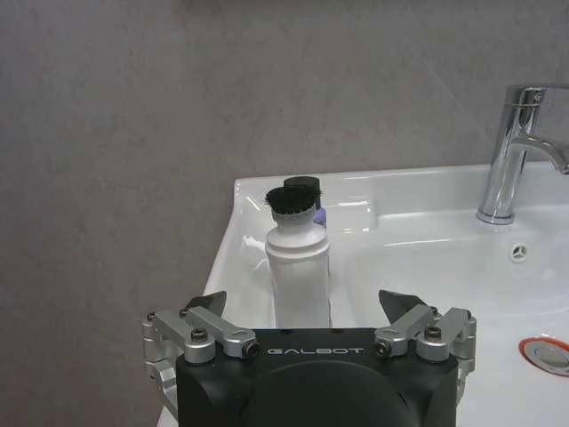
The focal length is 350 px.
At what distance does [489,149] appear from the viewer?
1.855ft

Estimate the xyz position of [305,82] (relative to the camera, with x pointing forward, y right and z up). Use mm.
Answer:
(520, 29, 202)

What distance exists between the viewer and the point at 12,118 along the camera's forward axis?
0.527m

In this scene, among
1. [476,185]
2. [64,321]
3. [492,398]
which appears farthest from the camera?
[64,321]

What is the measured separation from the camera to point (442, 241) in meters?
0.488

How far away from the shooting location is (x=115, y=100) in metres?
0.522

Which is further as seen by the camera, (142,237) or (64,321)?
(64,321)

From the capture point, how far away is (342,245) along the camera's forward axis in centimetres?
48.1

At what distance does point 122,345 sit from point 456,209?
0.667 meters

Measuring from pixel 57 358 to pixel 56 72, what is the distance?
21.32 inches

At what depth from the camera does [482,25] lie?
501 millimetres

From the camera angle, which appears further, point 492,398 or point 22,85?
point 22,85

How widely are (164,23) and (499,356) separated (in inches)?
24.90

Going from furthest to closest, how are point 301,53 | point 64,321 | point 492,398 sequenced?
point 64,321 → point 301,53 → point 492,398

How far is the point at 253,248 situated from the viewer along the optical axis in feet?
1.429

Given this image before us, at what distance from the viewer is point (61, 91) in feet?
1.690

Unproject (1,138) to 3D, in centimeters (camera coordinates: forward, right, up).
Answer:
(53.7, -44.1, 12.3)

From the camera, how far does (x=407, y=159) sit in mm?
567

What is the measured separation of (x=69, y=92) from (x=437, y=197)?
587 mm

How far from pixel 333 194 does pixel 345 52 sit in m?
0.209

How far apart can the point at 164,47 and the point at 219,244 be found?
31.6 cm

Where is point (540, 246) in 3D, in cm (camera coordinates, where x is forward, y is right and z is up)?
(48.7, 35.7, -4.1)

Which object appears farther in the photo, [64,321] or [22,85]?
[64,321]
